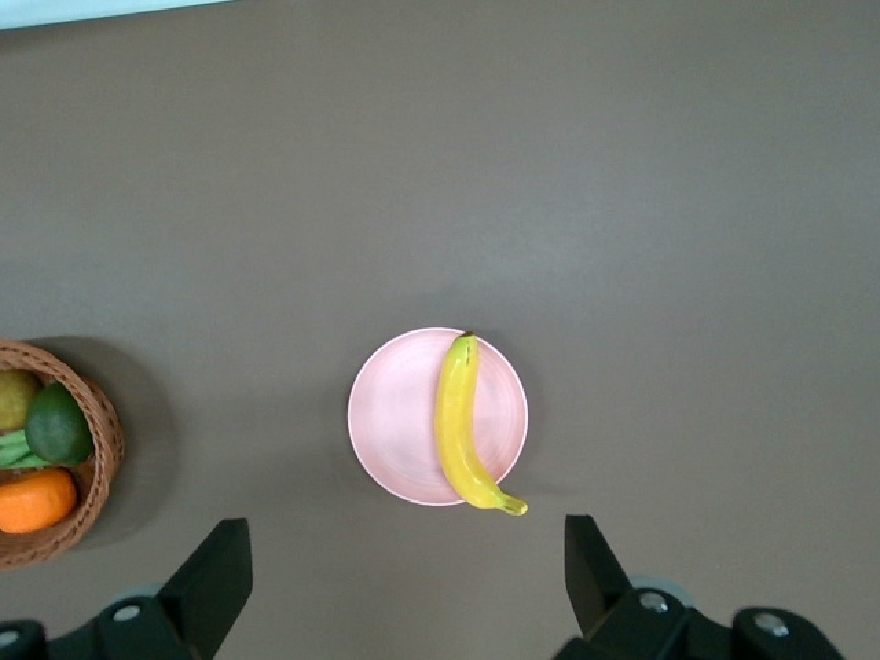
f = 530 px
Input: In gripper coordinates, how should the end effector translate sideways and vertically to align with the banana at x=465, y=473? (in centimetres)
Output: 3.8 centimeters right, 13.6 centimeters down.
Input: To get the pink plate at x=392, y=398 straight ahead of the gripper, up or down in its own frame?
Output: Down.
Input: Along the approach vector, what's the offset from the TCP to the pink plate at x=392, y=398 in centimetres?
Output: 43.4 centimeters.
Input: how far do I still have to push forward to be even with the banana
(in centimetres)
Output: 38.6 centimeters.
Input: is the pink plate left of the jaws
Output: Yes.
